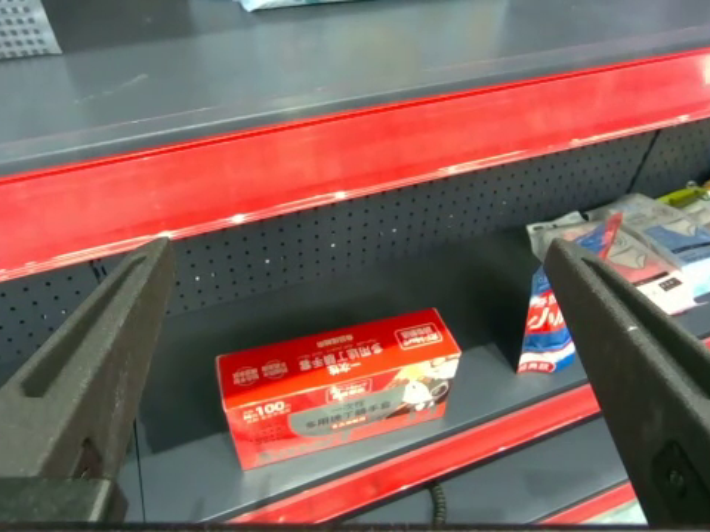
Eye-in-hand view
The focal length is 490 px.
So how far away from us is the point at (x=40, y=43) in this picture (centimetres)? 26.7
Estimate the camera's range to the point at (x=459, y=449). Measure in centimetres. 57.0
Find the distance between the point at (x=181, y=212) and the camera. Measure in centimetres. 20.5
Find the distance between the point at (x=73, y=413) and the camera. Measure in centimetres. 7.4
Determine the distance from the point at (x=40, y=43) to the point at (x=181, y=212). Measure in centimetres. 16.0
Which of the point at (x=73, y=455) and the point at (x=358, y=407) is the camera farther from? point at (x=358, y=407)
